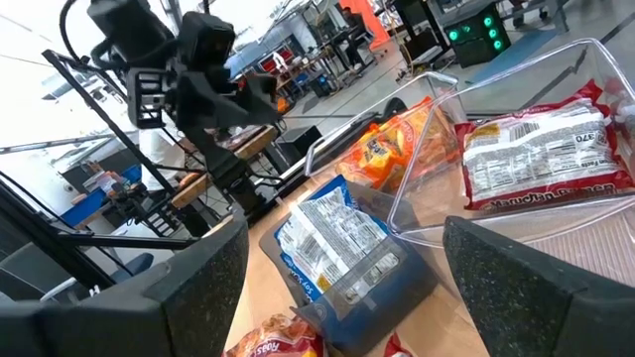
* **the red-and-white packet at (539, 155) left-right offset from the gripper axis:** 0.186 m right
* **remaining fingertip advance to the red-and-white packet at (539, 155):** 0.175 m
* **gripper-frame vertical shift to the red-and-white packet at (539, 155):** 0.025 m down
